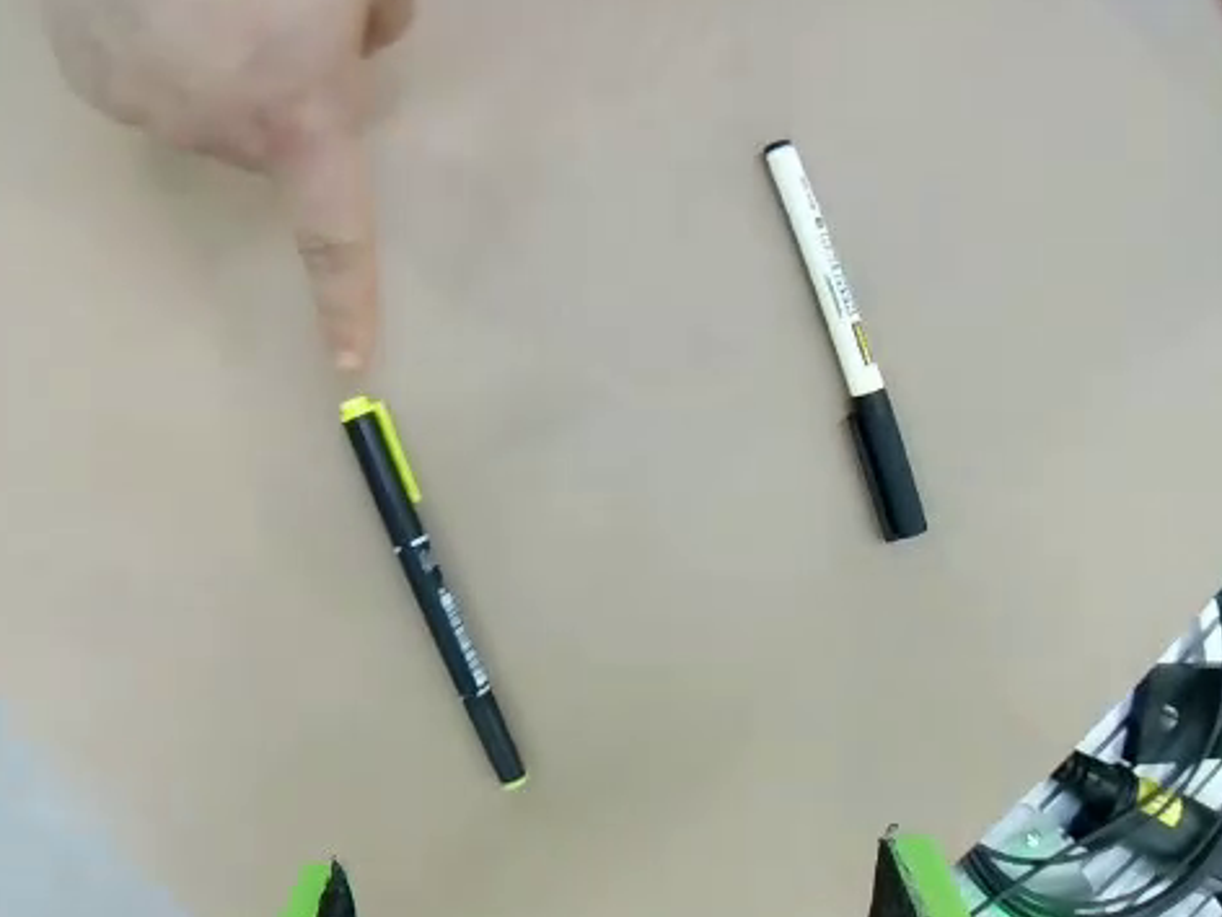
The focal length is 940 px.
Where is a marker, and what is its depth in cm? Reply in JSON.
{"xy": [842, 340], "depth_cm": 29.0}
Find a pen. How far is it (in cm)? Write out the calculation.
Pixel: (431, 591)
Edge pixels: (358, 398), (512, 785)
Apparent span = sqrt((512 - 358)**2 + (785 - 398)**2) = 417 px
Physical span ~ 13.3 cm
Depth = focal length * physical span / apparent span = 940 * 13.3 / 417 = 30.0 cm
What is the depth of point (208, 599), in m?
0.289
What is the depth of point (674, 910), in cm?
32.1
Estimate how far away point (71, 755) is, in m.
0.292
